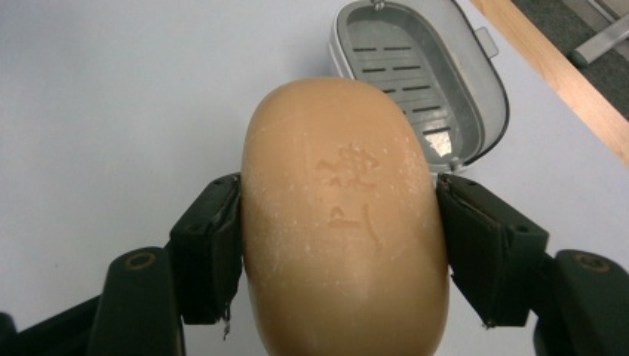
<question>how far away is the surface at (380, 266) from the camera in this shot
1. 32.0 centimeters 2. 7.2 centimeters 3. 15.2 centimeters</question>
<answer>2</answer>
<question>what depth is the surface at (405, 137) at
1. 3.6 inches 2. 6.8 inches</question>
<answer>1</answer>
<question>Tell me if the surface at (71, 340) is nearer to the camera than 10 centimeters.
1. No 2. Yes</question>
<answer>2</answer>
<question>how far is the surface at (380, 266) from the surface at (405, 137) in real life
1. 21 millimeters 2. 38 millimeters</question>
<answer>2</answer>
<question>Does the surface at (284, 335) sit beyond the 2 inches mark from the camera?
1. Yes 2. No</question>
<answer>1</answer>
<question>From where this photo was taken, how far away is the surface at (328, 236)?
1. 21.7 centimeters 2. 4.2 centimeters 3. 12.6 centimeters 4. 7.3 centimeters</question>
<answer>4</answer>
